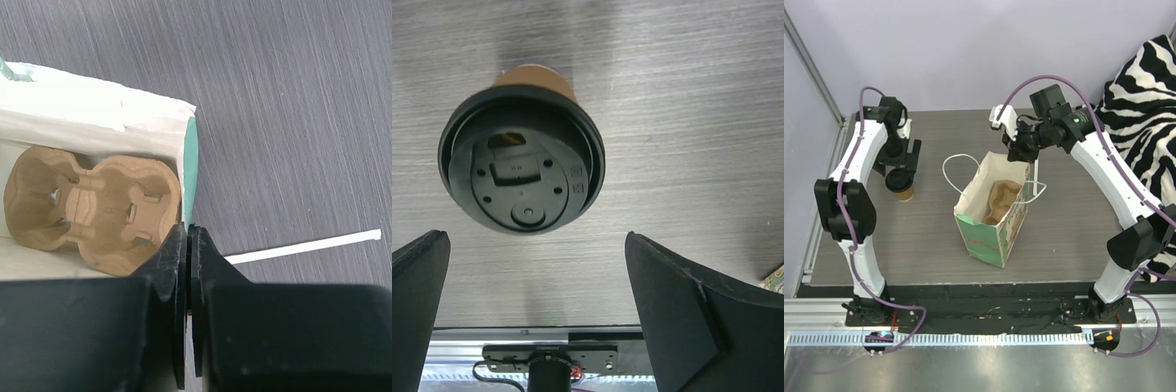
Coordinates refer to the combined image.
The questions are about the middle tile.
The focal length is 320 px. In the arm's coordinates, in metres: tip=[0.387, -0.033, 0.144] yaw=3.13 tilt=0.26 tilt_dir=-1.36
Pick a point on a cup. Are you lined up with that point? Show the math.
Cup: pixel (520, 159)
Spot straight below the gripper: (539, 202)
Offset right in the picture: about -0.009 m
Offset up in the picture: about 0.027 m
Picture right, in the arm's axes = (cos(yaw), sin(yaw)) = (cos(3.13), sin(3.13)) = (-1.000, 0.012)
Picture up, in the arm's axes = (-sin(yaw), cos(yaw)) = (-0.012, -1.000)
Move = offset right * picture right + offset up * picture up = -0.009 * (-1.000, 0.012) + 0.027 * (-0.012, -1.000) = (0.009, -0.027) m
Target = tip + move = (0.387, -0.033) + (0.009, -0.027) = (0.396, -0.060) m
Length of the move = sqrt(0.009^2 + (-0.027)^2) = 0.028 m
Lined up (within 0.02 m)? 0.028 >= 0.02, so no
